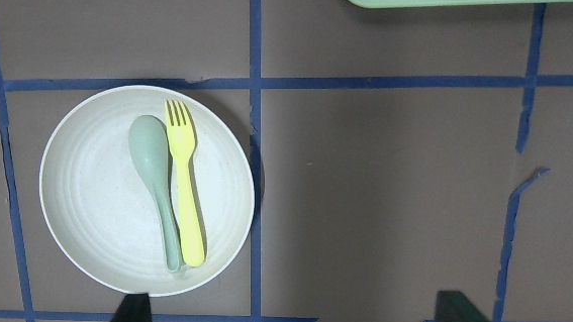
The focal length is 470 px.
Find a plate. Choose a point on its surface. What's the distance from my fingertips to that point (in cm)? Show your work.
Where the fingertips would meet: at (291, 304), depth: about 15.9 cm
Plate: at (99, 212), depth: about 45.9 cm
Ahead = object depth - fingertip depth = 45.9 - 15.9 = 30.0 cm
Right of the fingertips: about -16.5 cm
Down from the fingertips: about -1.7 cm
Total distance = sqrt(ahead^2 + right^2 + down^2) = sqrt(30.0^2 + (-16.5)^2 + (-1.7)^2) = 34.3 cm
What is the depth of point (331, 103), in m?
0.42
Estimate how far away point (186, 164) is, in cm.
43.0
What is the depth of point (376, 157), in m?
0.43
